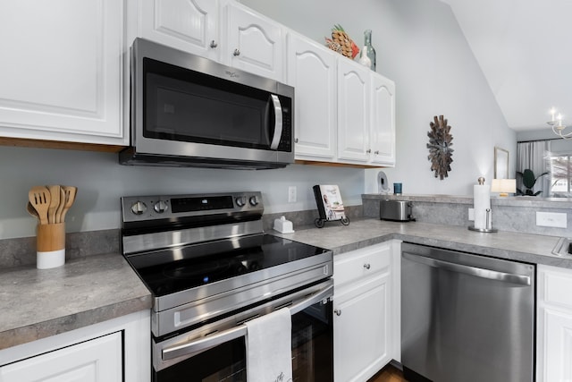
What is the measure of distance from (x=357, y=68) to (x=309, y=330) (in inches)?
66.2

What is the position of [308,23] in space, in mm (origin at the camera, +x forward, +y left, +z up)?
(2109, -171, 1257)

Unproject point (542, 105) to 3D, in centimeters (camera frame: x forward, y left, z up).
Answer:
(569, -520, 174)

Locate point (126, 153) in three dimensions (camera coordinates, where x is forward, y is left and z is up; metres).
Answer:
(1.15, 0.65, 0.15)

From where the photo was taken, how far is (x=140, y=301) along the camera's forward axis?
0.78 metres

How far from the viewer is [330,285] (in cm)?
127

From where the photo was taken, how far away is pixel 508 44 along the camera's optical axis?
4.49 meters

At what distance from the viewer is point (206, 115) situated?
117 centimetres

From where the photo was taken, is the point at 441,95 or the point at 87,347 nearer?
the point at 87,347

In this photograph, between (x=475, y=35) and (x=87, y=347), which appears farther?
(x=475, y=35)

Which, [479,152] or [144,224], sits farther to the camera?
[479,152]

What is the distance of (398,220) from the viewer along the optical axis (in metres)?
2.19

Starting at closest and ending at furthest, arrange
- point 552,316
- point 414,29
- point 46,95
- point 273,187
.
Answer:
1. point 46,95
2. point 552,316
3. point 273,187
4. point 414,29

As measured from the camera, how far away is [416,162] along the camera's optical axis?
3.30 m

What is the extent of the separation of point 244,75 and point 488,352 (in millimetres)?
1731

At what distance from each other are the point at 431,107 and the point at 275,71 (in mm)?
2798

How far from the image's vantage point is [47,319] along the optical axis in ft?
2.12

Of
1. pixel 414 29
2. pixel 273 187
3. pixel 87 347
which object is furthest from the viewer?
pixel 414 29

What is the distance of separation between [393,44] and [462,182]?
2.52 m

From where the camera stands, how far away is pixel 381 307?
1.63m

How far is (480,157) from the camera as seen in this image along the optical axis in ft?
16.4

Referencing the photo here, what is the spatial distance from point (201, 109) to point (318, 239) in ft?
2.90

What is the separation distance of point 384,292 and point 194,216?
3.85 ft
